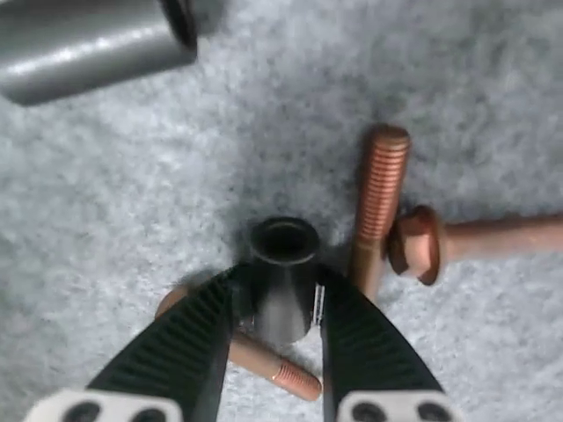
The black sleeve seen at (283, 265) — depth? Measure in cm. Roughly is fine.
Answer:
10 centimeters
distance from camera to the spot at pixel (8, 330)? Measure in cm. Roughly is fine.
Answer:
14 centimeters
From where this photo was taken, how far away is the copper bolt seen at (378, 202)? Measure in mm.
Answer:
96 millimeters
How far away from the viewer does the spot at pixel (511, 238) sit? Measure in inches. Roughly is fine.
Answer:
4 inches
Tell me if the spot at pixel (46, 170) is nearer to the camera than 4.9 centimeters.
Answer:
no
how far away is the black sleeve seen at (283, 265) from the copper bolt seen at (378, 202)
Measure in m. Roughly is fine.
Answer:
0.03 meters
